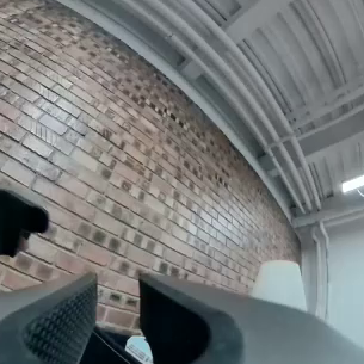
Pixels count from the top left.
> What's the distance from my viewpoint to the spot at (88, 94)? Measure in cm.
72.9
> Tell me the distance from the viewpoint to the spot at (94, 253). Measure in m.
0.530
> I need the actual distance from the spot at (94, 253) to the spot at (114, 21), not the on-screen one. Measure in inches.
79.2
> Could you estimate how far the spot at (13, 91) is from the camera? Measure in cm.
44.7
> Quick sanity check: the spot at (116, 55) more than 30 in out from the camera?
yes
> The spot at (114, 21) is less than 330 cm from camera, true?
yes
